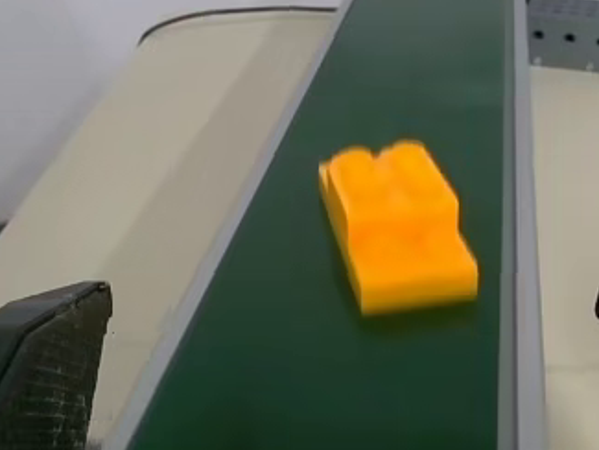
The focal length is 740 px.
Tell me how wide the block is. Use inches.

1.3

